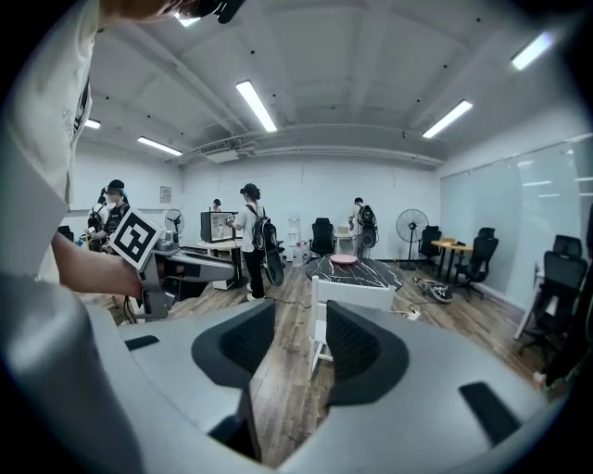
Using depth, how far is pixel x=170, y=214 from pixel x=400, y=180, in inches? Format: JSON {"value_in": 261.1}
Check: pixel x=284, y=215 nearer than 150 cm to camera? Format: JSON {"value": false}
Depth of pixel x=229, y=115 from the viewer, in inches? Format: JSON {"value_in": 92.2}
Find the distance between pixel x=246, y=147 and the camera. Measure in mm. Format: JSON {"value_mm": 3087}
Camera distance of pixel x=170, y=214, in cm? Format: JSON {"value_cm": 335.5}
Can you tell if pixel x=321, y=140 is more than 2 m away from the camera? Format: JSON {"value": true}
